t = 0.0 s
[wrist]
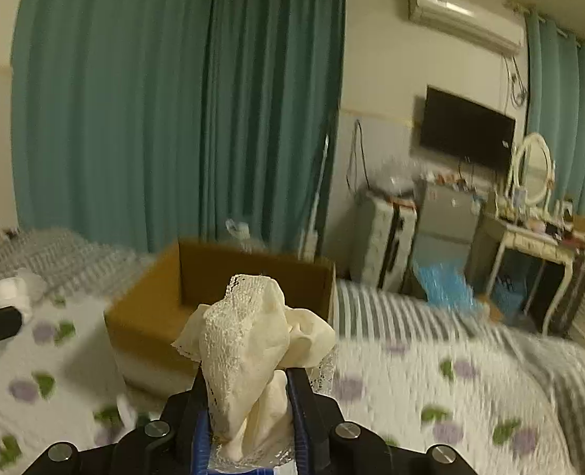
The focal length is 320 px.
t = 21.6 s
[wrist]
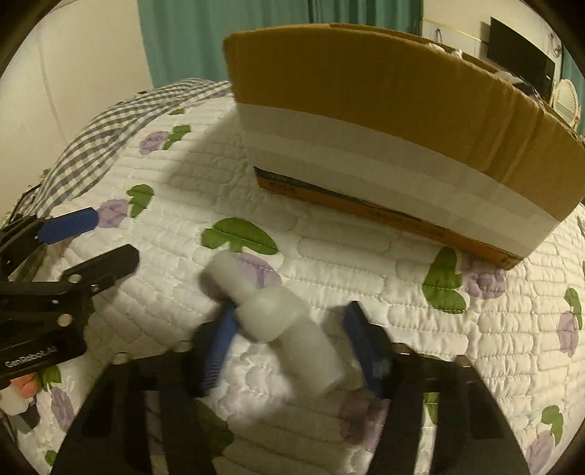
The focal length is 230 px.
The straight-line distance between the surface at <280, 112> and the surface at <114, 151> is 0.27 m.
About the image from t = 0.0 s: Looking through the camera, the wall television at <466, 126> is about 1.89 m away.
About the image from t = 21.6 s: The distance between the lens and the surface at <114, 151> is 0.21 m.
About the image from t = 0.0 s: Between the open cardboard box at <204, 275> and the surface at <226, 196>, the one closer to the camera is the open cardboard box at <204, 275>.
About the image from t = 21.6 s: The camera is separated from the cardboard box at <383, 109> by 0.07 m.
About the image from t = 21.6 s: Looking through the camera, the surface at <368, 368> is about 0.08 m away.
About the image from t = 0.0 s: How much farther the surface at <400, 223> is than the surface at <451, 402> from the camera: 1.43 m.
